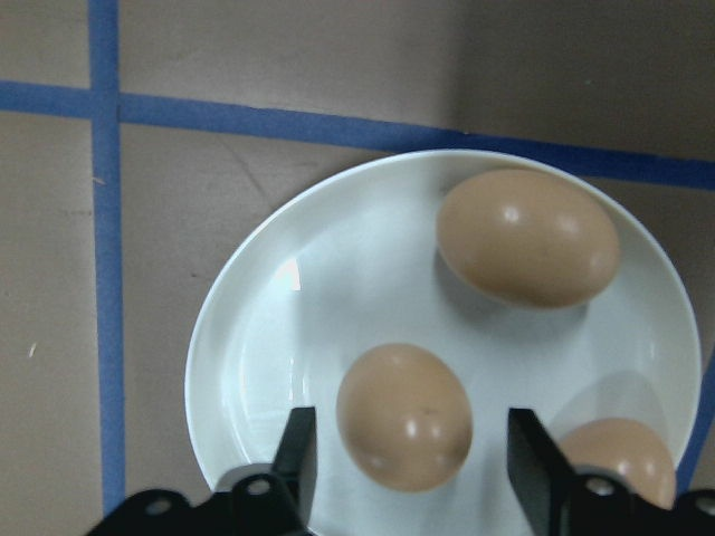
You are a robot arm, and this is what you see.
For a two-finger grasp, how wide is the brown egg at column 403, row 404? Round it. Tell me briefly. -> It's about 2 inches across.
